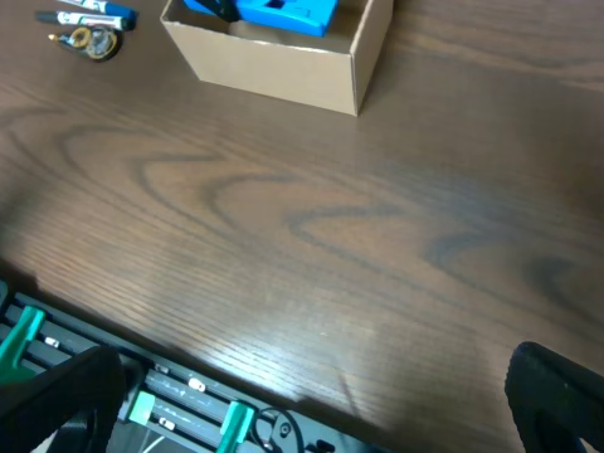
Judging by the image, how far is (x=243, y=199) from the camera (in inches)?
16.87

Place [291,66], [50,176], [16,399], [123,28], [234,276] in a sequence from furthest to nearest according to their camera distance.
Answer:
[123,28], [50,176], [234,276], [291,66], [16,399]

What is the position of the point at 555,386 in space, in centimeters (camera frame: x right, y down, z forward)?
(4.7, 3.0, 7.4)

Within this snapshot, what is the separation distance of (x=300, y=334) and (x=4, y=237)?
354 millimetres

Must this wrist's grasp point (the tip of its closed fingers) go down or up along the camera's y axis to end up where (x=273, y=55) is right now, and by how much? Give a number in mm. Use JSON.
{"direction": "up", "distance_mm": 191}

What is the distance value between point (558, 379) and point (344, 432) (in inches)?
11.81

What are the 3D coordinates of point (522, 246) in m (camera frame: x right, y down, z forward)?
(0.204, 0.018, 0.370)

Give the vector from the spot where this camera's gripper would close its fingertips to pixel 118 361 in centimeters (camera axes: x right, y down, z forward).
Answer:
(-4.5, -0.3, 0.1)

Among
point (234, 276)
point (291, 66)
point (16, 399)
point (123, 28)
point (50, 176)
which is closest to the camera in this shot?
point (16, 399)

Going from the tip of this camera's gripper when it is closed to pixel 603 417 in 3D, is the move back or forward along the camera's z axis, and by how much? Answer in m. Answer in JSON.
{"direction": "back", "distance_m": 0.032}

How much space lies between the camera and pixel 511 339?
1.149 feet

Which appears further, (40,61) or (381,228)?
(40,61)

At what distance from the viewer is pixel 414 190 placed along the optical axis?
40.1 centimetres

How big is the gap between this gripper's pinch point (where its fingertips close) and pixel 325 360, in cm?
29.0

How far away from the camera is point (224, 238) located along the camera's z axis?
419 mm

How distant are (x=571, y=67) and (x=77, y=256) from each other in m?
0.556

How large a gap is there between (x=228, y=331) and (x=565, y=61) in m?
0.439

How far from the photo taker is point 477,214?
0.384m

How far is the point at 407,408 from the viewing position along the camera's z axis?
0.349 meters

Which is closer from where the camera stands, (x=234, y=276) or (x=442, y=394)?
(x=442, y=394)

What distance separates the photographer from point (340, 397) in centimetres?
36.0

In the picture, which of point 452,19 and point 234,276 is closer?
point 234,276

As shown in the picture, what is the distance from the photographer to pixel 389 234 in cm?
39.3

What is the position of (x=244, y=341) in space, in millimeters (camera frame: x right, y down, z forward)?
(-54, 109, 387)

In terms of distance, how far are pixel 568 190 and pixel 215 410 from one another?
38.1 cm

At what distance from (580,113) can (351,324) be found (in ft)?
1.007

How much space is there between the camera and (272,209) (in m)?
0.420
